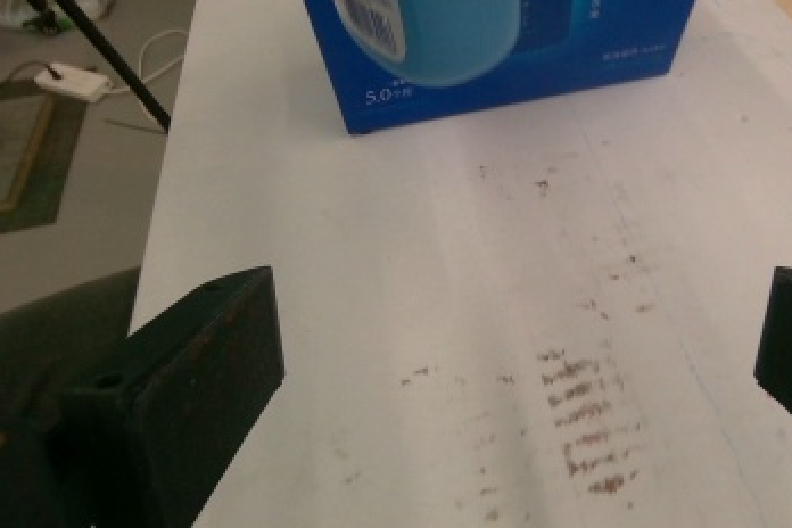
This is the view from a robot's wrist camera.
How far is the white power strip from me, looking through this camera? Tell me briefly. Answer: Roughly 58.5 inches.
